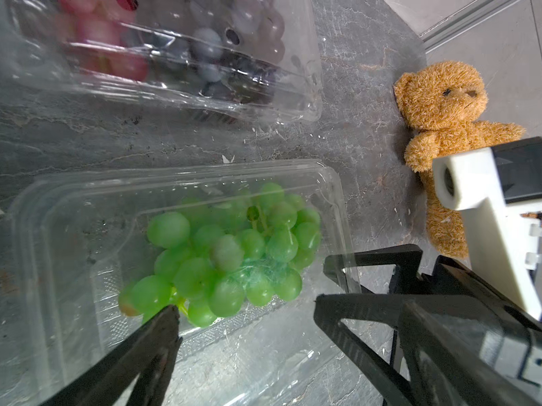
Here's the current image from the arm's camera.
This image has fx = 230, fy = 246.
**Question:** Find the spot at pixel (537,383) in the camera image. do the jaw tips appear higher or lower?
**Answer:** higher

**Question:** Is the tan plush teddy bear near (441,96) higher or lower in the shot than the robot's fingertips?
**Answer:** higher

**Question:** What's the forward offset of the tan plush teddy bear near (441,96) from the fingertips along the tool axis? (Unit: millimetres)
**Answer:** 325 millimetres

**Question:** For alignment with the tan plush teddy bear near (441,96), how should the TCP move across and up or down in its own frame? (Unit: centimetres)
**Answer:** right by 24.0 centimetres, up by 5.4 centimetres

